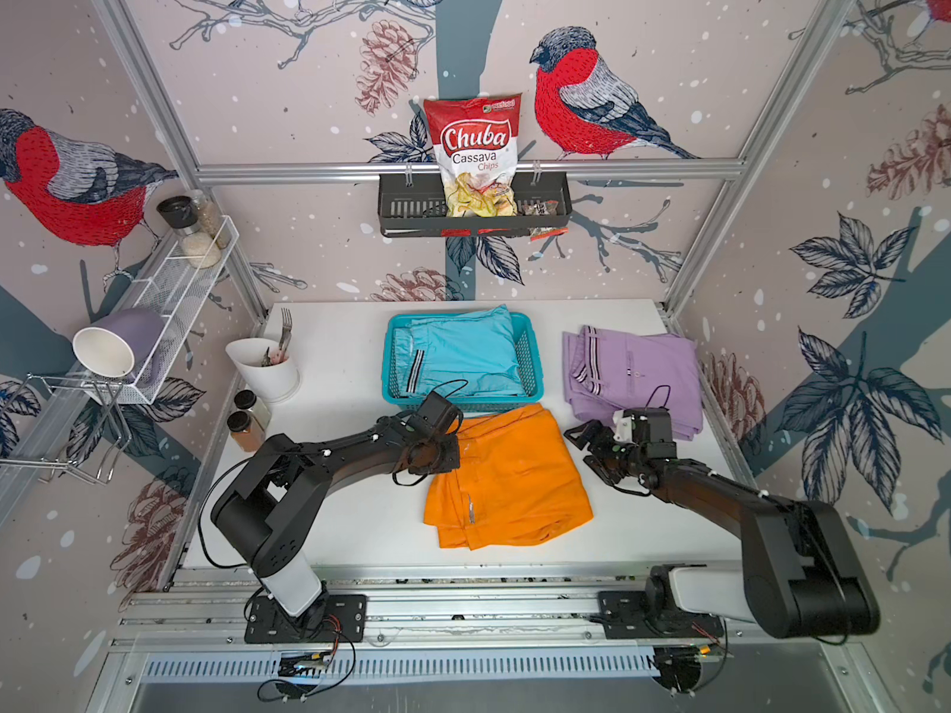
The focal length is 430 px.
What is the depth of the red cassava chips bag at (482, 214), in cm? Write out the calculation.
Endpoints: (448, 218), (516, 211)
Real span ≈ 14.2 cm
Span in the image = √((516 - 448)² + (218 - 211)²) = 68 px
Distance = focal length · real span / span in the image = 430 · 14.2 / 68 = 89.8 cm
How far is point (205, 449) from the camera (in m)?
1.01
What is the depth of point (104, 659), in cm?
71.9
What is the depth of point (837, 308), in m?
0.74
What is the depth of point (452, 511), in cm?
85.1
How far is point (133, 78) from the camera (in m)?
0.79
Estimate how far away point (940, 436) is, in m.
0.60
